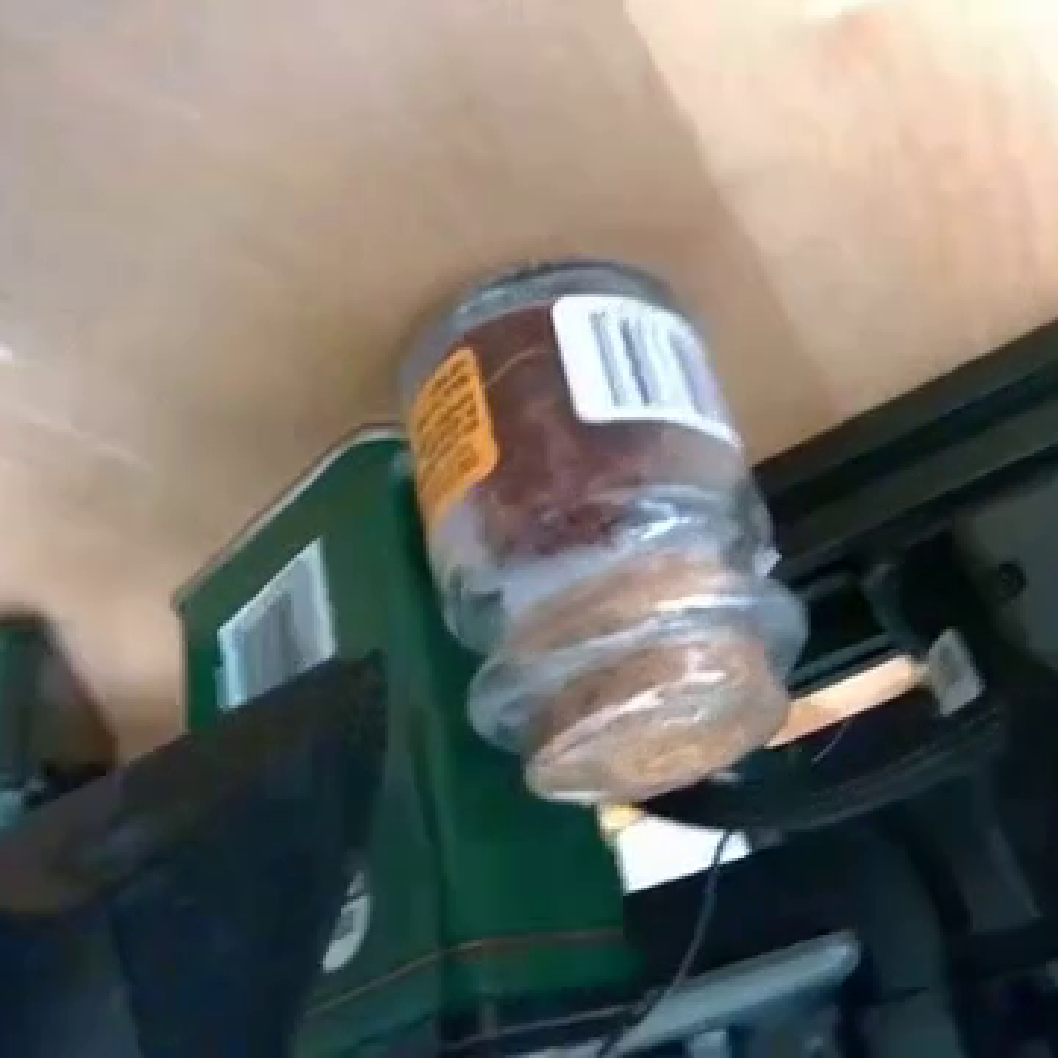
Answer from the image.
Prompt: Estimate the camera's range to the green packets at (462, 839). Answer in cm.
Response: The depth is 11.0 centimeters.

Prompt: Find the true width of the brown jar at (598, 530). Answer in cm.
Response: Maybe 3.9 centimeters.

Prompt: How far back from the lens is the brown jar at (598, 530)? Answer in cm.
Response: It's roughly 10.3 centimeters from the lens.

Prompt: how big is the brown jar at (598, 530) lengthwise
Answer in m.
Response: I make the brown jar at (598, 530) about 0.066 meters.

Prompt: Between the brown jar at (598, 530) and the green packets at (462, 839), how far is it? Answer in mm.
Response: Roughly 40 millimeters.

